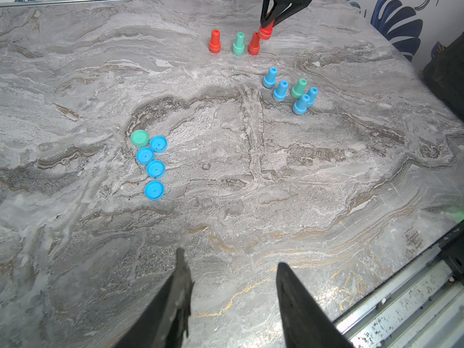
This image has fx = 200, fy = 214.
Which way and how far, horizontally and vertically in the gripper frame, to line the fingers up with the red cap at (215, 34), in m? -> To line the gripper up with the red cap at (215, 34) in its own frame, it should move 0.037m to the left and 0.129m up.
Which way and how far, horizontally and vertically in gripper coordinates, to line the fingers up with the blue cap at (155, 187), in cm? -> The gripper should go 11.3cm to the left and 6.8cm down.
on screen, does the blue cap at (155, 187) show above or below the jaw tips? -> The blue cap at (155, 187) appears above the jaw tips in the image.
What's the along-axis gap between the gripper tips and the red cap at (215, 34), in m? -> Roughly 0.414m ahead of the tips.
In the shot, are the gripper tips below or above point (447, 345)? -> The gripper tips appear above point (447, 345) in the shot.
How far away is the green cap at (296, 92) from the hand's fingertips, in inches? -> It measures 14.8in.
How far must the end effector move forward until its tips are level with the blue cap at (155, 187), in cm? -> About 17.5cm along the axis.
